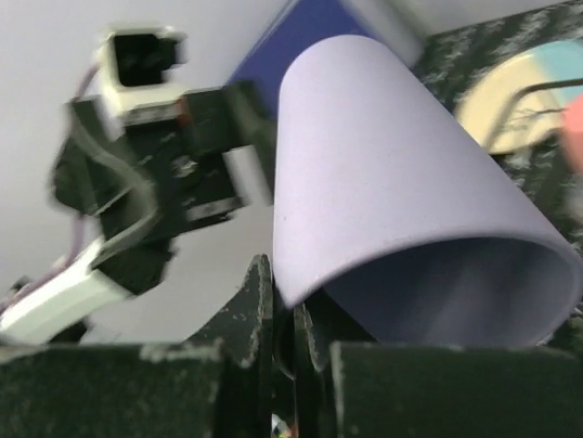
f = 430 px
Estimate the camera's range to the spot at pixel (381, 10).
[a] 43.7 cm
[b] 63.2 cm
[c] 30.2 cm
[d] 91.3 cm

[d] 91.3 cm

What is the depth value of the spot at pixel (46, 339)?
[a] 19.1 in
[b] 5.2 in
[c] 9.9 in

[a] 19.1 in

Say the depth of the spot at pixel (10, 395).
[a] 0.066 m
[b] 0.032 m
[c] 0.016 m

[b] 0.032 m

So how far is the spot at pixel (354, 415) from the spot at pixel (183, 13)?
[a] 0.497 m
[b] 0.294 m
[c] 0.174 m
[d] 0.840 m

[d] 0.840 m

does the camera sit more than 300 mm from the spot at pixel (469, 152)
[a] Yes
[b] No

[b] No

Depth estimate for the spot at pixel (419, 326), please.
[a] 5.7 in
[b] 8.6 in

[a] 5.7 in

